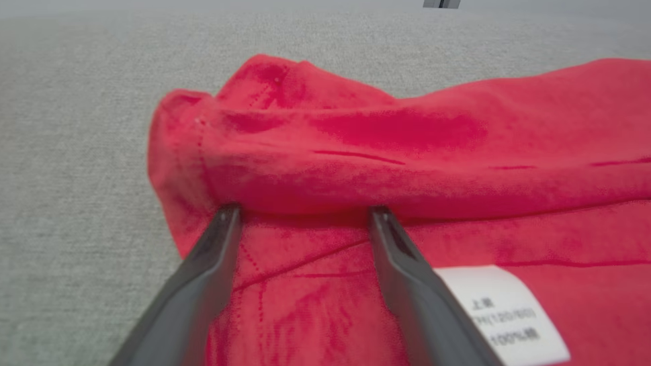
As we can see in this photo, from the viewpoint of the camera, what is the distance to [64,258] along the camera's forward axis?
10.3cm

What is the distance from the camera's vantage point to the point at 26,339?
86 millimetres

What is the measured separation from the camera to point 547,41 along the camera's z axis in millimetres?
228

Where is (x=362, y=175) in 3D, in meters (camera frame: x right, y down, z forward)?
(0.011, -0.002, 0.100)

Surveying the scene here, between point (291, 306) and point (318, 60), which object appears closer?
point (291, 306)

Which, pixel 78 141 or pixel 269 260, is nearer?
pixel 269 260

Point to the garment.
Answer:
(424,127)

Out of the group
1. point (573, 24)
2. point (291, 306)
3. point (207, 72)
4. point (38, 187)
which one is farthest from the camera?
point (573, 24)

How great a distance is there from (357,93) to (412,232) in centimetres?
6.0

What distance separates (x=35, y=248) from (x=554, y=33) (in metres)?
0.326

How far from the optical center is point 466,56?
20.8 cm

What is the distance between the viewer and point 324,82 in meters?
0.134

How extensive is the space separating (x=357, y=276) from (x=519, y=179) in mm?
62

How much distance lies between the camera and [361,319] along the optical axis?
0.089 m

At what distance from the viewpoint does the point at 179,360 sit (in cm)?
5.9

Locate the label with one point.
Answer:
(508, 319)

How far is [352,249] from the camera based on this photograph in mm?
107

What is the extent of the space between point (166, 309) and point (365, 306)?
2.08 inches

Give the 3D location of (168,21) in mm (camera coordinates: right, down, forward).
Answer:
(-125, -129, 258)
